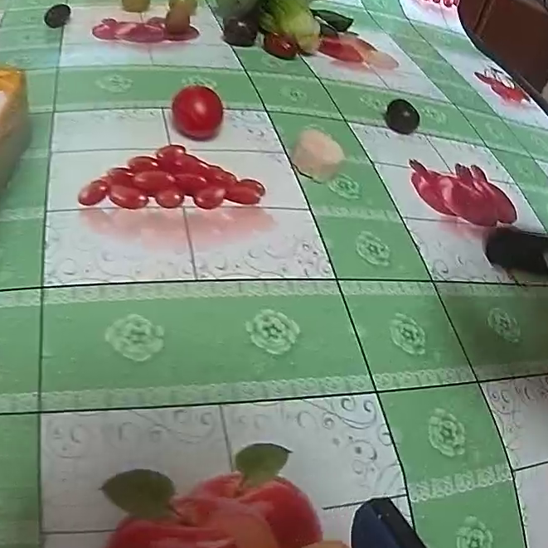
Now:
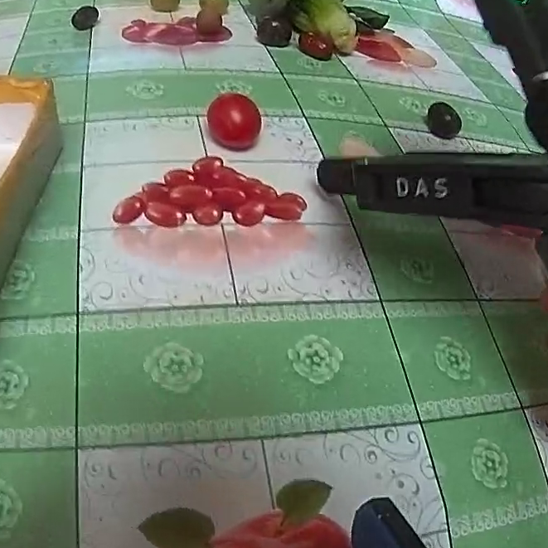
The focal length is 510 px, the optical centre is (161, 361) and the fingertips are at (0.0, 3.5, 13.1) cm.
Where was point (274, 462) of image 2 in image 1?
[233, 426]
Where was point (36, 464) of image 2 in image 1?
out of view
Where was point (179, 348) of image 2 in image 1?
[140, 320]
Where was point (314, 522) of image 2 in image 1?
[273, 484]
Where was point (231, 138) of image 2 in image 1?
[194, 128]
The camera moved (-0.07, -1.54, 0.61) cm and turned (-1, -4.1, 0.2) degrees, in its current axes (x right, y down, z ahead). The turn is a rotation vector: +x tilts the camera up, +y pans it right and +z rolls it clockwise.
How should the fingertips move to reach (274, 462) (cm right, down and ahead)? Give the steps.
Match in image 1: (233, 426)
Lens distortion: small
With the camera's turn undone = (233, 426) rotated by (1, 4.1, -0.2) degrees = (271, 417)
Shift in y = 417 - 462 = -45 px
Pixels from centre = 417 - 361 = 56 px
Depth = (focal length * move down - pixels from centre * move ahead) / shift = (510 * (-1.54) - 56 * 0.61) / (-45) = (-785.4 - 34.16) / (-45) = -819.56 / (-45) = 18.2 cm
Right of the camera ~ 4.2 cm
Down from the camera ~ 3.7 cm
From the fingertips = (right, down, depth) - fingertips = (4.2, 3.7, 18.2) - (0.0, 3.5, 13.1) = (4.2, 0.2, 5.1) cm
If I closed now, would that point be between the fingertips? no
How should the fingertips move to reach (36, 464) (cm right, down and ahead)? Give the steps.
Match in image 1: out of view, so can't triangulate
Estimated depth ~ 17.7 cm
Right of the camera ~ -4.5 cm
Down from the camera ~ 3.7 cm
From the fingertips = (right, down, depth) - fingertips = (-4.5, 3.7, 17.7) - (0.0, 3.5, 13.1) = (-4.5, 0.2, 4.6) cm
If I closed now, would that point be between the fingertips? no
